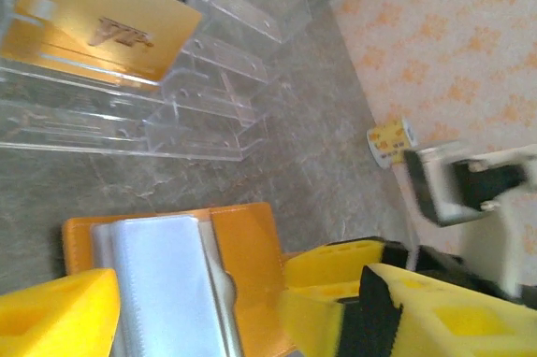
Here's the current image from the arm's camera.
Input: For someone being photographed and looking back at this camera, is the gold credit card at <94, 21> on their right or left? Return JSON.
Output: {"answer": "right"}
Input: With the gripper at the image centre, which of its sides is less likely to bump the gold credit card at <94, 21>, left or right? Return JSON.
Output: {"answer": "right"}
